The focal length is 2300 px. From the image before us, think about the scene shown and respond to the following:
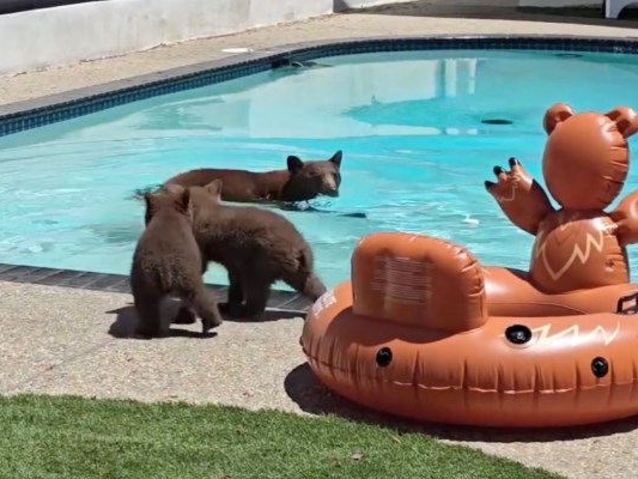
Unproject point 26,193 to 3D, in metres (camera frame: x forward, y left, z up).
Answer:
(20.93, 2.66, 0.42)

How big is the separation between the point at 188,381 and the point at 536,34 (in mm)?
28510

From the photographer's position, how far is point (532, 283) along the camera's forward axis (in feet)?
34.0

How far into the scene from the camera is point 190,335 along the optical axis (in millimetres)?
11456

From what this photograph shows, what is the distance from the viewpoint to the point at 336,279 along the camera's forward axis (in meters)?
16.6

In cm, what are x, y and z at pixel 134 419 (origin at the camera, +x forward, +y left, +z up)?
(900, 72, -70)

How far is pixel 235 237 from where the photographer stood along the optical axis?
1173cm

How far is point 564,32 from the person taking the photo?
38944 mm

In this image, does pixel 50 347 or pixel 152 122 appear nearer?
pixel 50 347

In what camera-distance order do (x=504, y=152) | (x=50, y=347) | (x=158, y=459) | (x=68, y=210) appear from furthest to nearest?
1. (x=504, y=152)
2. (x=68, y=210)
3. (x=50, y=347)
4. (x=158, y=459)

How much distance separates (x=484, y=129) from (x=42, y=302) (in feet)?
51.9

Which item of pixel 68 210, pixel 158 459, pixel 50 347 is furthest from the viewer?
pixel 68 210

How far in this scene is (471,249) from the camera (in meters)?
18.5

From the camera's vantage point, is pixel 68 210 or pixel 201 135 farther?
pixel 201 135

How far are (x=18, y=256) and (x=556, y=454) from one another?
29.9 ft

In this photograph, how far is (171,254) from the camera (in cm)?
1095

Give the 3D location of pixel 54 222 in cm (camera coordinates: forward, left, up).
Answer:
(1910, 220, 14)

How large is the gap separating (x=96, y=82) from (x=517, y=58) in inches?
415

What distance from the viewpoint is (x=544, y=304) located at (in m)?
10.2

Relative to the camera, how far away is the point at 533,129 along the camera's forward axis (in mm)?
27598

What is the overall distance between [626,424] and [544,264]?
1.09 m

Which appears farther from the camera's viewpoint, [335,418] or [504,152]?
[504,152]

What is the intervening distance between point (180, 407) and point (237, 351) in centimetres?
165
